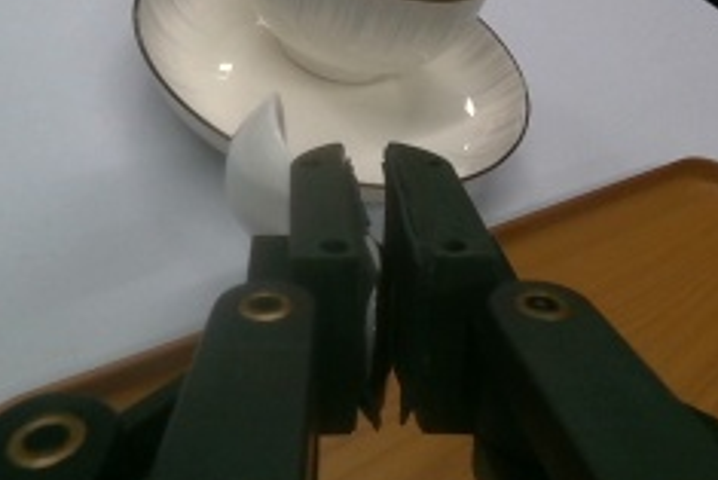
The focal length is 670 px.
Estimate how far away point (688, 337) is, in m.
0.257
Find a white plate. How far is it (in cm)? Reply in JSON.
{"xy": [447, 108], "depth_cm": 31.2}
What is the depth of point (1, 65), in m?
0.274
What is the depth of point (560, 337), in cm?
6.5
